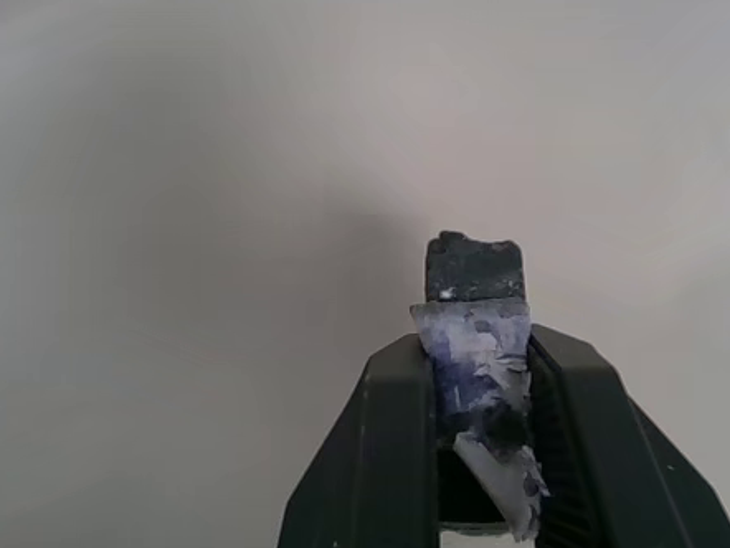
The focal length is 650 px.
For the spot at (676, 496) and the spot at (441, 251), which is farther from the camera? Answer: spot at (441, 251)
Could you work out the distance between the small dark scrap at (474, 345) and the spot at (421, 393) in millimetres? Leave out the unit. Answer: 14
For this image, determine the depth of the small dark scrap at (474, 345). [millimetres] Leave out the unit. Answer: 83
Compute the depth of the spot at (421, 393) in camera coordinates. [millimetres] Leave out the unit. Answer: 73
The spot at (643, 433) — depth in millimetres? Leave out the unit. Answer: 66
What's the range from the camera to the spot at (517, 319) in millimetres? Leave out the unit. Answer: 85
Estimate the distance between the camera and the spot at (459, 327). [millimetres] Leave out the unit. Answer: 85
